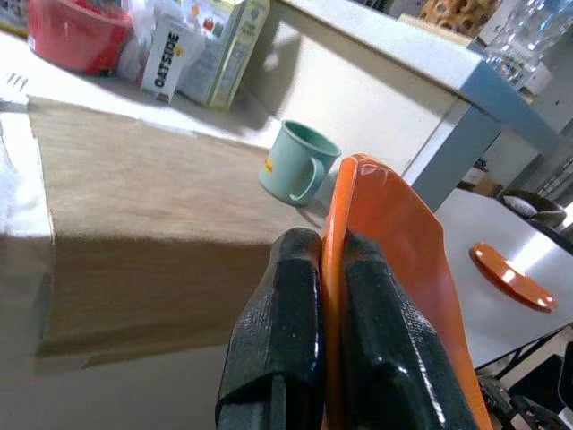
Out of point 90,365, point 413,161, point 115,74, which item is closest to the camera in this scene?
point 90,365

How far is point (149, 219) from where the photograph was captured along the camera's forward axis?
0.289 m

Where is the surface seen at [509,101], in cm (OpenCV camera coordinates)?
(24.3, -12.7, 40.0)

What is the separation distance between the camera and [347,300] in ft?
0.218

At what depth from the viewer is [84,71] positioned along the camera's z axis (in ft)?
1.488

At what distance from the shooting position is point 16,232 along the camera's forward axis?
0.221 m

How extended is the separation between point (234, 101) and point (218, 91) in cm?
8.1

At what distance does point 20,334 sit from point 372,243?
31.2 cm

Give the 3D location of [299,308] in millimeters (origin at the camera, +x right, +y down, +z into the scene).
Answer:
(2, 16, 62)

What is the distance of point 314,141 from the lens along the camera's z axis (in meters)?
0.462

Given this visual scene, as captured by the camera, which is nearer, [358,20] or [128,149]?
[128,149]

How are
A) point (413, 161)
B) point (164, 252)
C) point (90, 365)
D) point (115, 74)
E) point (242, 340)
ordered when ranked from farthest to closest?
point (115, 74), point (413, 161), point (90, 365), point (164, 252), point (242, 340)

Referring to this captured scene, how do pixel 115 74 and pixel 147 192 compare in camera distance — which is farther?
pixel 115 74

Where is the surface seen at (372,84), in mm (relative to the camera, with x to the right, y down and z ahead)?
(105, -168, 461)

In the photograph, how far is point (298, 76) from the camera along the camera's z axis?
566 mm

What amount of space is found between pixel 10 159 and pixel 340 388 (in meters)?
0.308

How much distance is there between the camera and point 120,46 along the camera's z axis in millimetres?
463

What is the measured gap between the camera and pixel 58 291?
0.264 meters

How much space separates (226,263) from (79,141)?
175 millimetres

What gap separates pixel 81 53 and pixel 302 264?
19.51 inches

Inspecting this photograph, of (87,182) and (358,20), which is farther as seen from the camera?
(358,20)

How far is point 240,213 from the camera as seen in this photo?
1.200 ft

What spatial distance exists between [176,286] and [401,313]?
0.293 metres
